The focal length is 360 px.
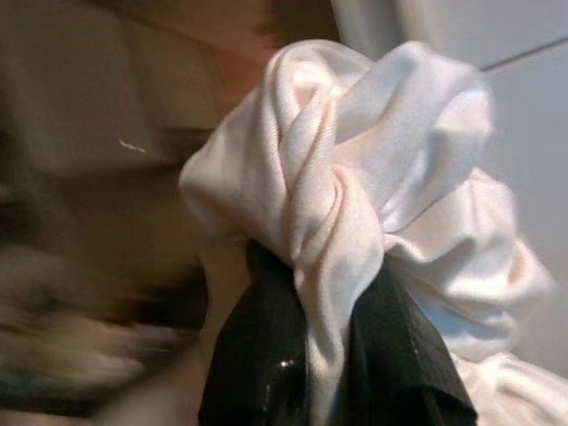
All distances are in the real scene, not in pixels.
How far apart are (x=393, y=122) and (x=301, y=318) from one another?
0.046 metres

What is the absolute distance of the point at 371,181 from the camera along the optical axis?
7.7 cm

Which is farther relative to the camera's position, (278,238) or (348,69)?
(348,69)

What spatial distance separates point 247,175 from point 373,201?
0.029 meters

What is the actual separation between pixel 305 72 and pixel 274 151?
2.9 cm

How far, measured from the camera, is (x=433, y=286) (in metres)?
0.093

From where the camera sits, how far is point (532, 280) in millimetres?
109

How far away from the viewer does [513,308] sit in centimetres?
10.7

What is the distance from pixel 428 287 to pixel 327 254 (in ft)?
0.143

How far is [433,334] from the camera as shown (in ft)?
0.210

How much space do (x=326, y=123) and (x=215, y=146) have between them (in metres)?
0.036

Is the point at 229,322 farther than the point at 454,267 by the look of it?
No

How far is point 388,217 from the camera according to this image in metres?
0.085

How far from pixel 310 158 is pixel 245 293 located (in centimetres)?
3.0

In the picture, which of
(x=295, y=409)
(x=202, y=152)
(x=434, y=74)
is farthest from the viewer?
(x=202, y=152)

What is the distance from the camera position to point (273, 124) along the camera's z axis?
3.20 inches

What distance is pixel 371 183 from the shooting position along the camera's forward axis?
77mm

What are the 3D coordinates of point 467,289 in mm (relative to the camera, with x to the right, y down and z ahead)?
(49, 20, 97)

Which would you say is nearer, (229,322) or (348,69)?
(229,322)

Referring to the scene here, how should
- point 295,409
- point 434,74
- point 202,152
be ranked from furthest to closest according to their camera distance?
point 202,152
point 434,74
point 295,409

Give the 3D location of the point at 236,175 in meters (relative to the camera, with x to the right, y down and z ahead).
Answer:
(-0.012, -0.010, 0.087)

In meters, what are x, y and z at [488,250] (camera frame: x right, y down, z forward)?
(0.055, 0.010, 0.097)

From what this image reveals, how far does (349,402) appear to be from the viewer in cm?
6.2
